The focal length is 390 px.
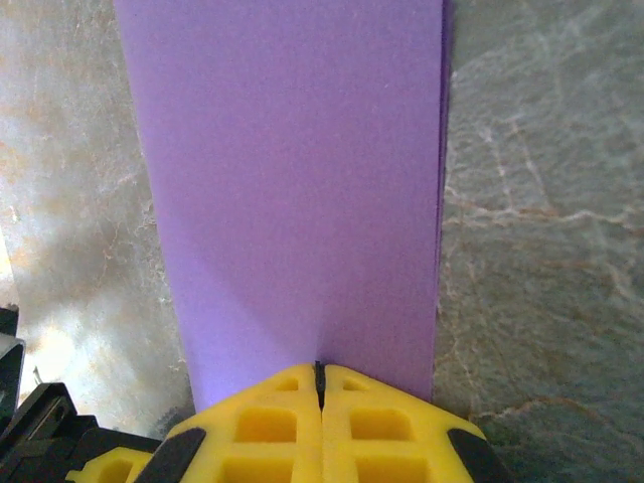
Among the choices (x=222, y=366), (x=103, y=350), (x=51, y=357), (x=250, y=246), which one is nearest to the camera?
(x=250, y=246)

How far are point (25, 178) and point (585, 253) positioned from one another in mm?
389

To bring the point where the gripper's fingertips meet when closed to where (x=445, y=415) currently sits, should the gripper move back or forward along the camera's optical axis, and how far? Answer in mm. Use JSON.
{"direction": "back", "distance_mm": 25}

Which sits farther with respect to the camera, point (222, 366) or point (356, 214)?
point (222, 366)

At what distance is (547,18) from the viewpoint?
0.159ft

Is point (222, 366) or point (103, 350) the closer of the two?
point (222, 366)

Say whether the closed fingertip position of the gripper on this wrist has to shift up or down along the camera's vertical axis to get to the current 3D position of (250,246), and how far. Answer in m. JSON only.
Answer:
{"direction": "up", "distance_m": 0.033}

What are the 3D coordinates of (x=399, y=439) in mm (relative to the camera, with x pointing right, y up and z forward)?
(14, -37, 72)

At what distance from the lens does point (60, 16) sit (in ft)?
0.571

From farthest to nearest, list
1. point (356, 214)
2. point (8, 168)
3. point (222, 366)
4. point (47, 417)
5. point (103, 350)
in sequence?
point (8, 168)
point (103, 350)
point (47, 417)
point (222, 366)
point (356, 214)

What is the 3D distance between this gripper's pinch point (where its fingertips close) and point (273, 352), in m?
0.021

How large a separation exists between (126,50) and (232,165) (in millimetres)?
70

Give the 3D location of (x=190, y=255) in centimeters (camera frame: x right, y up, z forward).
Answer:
(-4.5, -0.6, 13.1)

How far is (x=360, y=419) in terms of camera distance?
0.235 feet

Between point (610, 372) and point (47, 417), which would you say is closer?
point (610, 372)

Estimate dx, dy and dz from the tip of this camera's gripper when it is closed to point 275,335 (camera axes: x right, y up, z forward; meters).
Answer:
(-0.014, 0.009, 0.011)

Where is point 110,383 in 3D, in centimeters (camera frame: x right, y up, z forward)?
(-14.3, -9.7, 25.9)

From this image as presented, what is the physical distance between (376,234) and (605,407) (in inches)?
1.67

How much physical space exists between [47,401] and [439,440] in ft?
0.611

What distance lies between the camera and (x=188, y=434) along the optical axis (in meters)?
0.063

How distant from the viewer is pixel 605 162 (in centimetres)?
4.7

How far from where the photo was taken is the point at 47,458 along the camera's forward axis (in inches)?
5.60

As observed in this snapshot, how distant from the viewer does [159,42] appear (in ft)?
0.380

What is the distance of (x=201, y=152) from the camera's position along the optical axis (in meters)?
0.112

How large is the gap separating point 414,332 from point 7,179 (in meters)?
0.459

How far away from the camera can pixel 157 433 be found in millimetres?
205

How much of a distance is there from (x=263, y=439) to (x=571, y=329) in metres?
0.056
